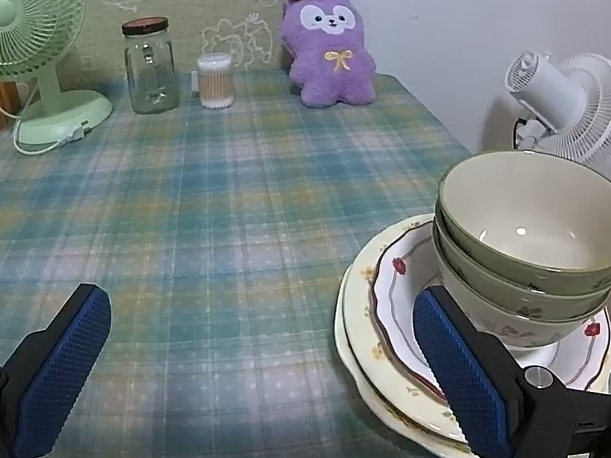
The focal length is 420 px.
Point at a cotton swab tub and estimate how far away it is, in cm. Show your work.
Pixel: (215, 80)
Endpoints: (214, 53), (216, 108)
Size in the image = sqrt((216 - 214)**2 + (108 - 53)**2) = 55 px
Real size ~ 8.5 cm
Distance = focal length * real size / size in the image = 420 * 8.5 / 55 = 64.9 cm
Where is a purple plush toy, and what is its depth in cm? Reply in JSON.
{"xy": [331, 48], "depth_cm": 60.3}
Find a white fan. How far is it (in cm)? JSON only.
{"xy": [574, 106], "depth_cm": 60.4}
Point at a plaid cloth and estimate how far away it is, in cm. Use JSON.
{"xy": [197, 220], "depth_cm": 40.2}
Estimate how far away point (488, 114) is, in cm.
83.4
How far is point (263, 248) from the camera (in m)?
0.365
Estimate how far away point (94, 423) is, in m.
0.219
